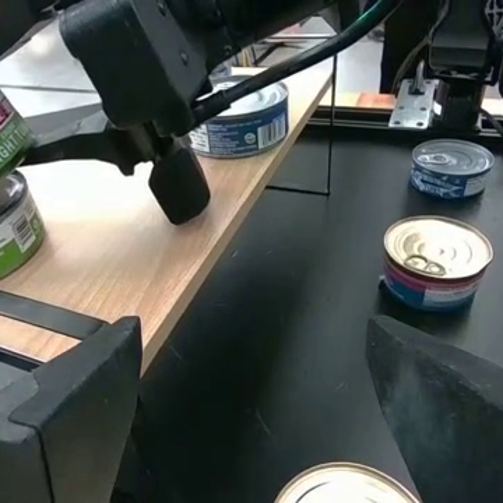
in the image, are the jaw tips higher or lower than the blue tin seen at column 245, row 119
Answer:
lower
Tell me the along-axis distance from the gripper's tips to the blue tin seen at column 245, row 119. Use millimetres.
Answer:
229 millimetres
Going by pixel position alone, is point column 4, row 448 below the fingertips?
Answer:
yes
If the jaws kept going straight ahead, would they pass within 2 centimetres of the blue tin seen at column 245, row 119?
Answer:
no
